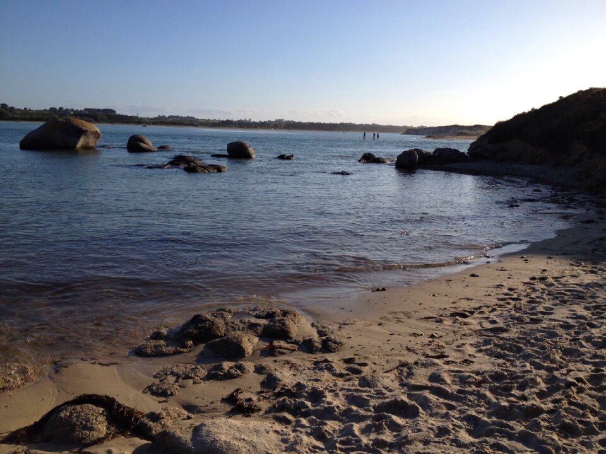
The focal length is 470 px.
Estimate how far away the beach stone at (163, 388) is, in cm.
457.8
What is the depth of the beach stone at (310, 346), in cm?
560.5
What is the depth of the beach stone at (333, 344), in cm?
561.3
